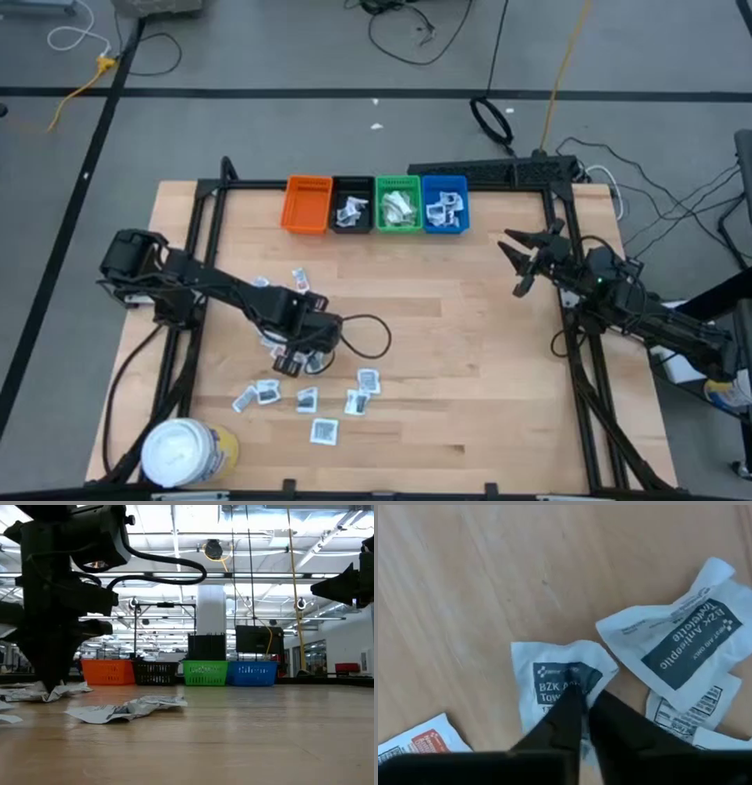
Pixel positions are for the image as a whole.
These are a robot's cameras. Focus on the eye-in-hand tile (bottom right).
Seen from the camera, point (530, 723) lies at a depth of 11.4 cm.
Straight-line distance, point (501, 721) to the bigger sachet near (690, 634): 8.8 cm.
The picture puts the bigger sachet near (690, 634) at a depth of 10.3 cm.
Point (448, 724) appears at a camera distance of 11.8 cm.
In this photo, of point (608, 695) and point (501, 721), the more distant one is point (501, 721).
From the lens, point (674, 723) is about 11.1 cm away.
